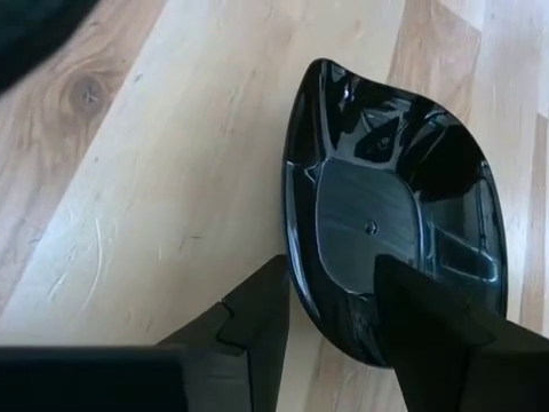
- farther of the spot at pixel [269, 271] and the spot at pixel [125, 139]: the spot at pixel [125, 139]
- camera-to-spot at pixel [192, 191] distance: 118 millimetres
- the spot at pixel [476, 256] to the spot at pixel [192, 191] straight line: 97 millimetres
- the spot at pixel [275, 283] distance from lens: 84 millimetres
